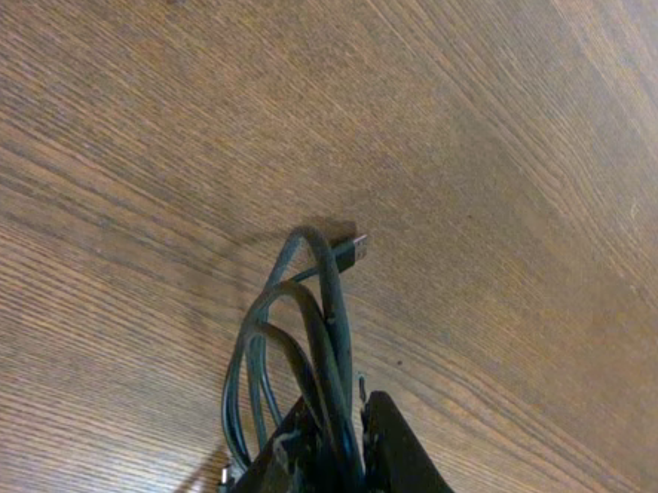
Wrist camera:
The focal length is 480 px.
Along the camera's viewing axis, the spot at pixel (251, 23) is 21.2cm out.
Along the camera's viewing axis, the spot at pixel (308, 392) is 8.7cm out.
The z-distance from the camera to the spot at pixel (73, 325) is 19.0cm.
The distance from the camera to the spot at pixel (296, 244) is 23.0cm.
